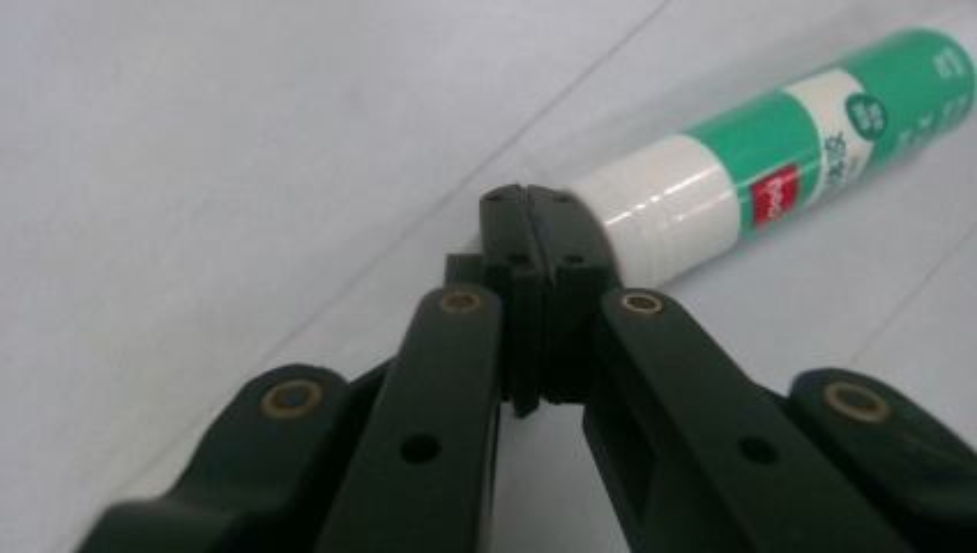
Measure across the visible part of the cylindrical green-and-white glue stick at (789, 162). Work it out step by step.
Real span ≈ 2.7 cm
Endpoints: (757, 98), (810, 205)
Span in pixels = √((810 − 757)² + (205 − 98)²) = 119 px
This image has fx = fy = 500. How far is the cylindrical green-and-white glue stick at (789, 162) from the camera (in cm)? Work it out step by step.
Depth = focal length × real span / span in pixels = 500 × 2.7 / 119 = 11.3 cm
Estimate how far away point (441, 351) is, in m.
0.068
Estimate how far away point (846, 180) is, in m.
0.111
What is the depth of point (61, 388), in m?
0.096
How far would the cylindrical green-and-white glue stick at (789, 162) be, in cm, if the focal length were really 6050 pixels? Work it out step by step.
Depth = focal length × real span / span in pixels = 6050 × 2.7 / 119 = 137.3 cm
